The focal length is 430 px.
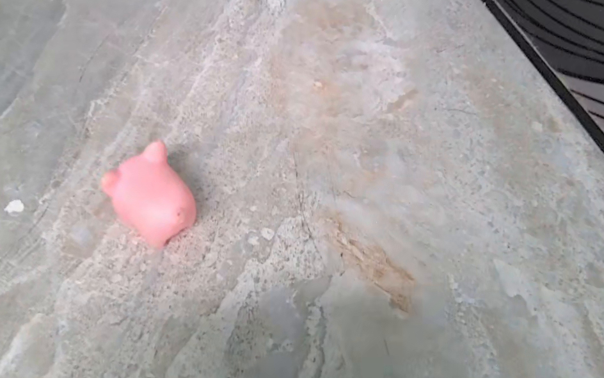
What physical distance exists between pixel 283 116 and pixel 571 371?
0.170 m

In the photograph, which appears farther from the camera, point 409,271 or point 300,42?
point 300,42

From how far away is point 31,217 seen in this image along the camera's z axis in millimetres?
192

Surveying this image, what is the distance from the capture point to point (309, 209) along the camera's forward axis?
21.4 cm

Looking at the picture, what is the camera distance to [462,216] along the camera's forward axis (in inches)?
8.72

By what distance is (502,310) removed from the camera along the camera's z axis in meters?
0.194

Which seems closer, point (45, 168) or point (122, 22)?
point (45, 168)

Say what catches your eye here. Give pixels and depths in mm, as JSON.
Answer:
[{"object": "little pink pig", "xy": [150, 193], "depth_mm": 180}]

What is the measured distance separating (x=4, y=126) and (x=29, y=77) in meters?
0.040

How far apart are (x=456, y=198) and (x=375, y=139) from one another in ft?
0.166

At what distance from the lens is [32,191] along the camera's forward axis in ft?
0.660

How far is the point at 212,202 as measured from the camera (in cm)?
20.9

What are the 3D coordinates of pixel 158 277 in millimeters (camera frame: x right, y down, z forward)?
(-63, 36, 183)

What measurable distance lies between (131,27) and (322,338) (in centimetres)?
23.0

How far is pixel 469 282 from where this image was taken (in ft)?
0.657

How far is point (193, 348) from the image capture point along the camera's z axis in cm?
16.8

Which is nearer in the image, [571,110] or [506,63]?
[571,110]

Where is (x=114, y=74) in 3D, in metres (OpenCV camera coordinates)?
(-0.116, -0.066, 0.256)
